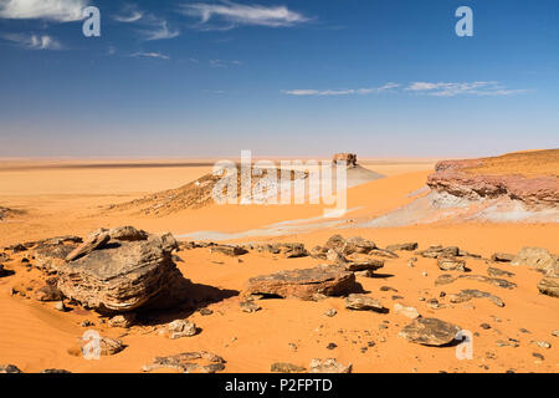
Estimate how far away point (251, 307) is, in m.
6.758
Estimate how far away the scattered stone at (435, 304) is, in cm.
685.7
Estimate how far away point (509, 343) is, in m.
5.439
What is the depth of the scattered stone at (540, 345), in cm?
539.1
